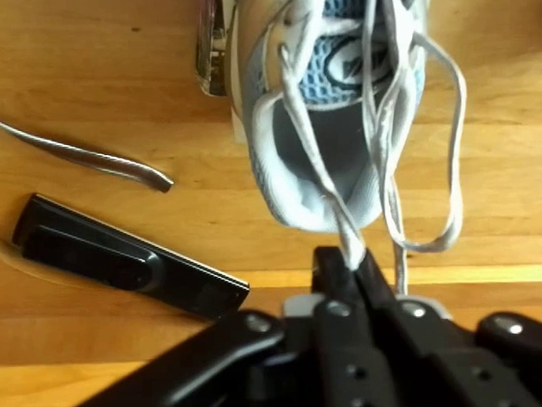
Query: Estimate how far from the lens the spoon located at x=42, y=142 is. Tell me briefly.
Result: Roughly 38.4 cm from the viewpoint.
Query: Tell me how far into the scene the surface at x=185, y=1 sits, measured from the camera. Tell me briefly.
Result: I'd estimate 33.8 cm.
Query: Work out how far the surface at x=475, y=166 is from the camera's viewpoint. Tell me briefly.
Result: I'd say 45.7 cm.
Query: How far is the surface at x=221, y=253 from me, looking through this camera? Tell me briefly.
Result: 49.6 cm.
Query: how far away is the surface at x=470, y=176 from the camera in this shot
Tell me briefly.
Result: Close to 46.4 cm.
